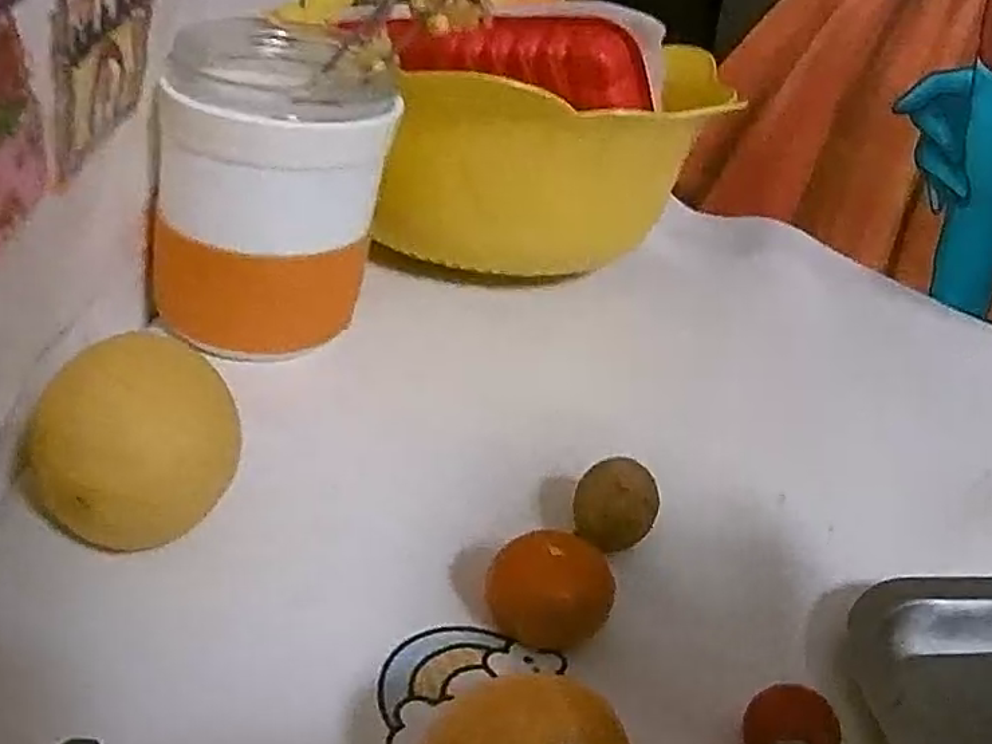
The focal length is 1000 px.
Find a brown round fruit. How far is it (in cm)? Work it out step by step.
Pixel: (617, 503)
Edge pixels: (577, 479), (652, 527)
Size in the image = √((652 − 577)² + (527 − 479)²) = 89 px
Physical size ≈ 2.7 cm
Depth = focal length × physical size ÷ size in the image = 1000 × 2.7 ÷ 89 = 30.3 cm
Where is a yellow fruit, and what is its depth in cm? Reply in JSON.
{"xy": [134, 439], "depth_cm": 24.0}
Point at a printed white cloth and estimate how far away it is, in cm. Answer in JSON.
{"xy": [695, 412], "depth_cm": 38.0}
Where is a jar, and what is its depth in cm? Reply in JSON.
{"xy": [272, 211], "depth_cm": 31.6}
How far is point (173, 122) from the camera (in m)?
0.30
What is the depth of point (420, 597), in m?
0.27
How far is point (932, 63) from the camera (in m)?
0.68
